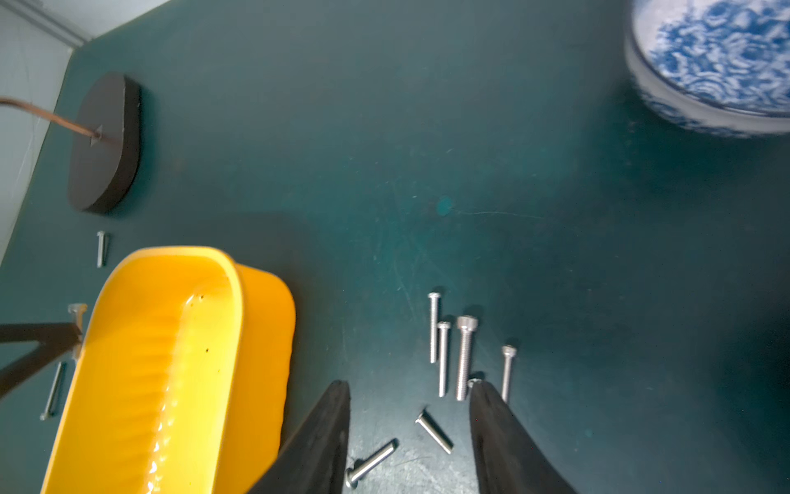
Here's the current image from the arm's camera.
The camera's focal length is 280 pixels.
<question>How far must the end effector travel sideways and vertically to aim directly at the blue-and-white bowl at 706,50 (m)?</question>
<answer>0.154 right; 0.107 up</answer>
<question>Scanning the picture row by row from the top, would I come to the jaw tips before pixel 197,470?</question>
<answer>yes</answer>
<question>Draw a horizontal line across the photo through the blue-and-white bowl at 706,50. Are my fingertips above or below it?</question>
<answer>below</answer>
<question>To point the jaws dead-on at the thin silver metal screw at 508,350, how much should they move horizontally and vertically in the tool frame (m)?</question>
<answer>0.068 right; 0.043 down</answer>
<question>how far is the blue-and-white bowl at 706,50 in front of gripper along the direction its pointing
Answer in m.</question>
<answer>0.103</answer>
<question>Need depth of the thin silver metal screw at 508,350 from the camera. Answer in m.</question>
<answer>0.171</answer>
